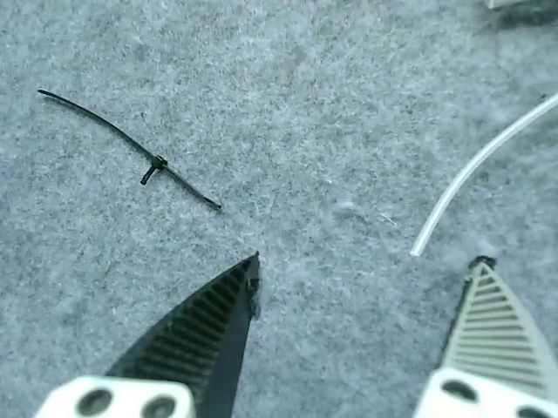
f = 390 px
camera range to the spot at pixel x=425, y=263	136 millimeters
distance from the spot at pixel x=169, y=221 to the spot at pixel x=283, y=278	55 millimeters
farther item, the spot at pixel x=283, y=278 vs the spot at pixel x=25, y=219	The spot at pixel x=25, y=219
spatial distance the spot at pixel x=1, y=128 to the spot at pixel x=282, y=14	149 millimeters
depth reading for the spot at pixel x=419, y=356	135 millimeters
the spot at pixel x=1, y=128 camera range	196 millimeters
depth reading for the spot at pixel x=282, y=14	157 millimeters
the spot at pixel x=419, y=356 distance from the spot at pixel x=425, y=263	32 millimeters
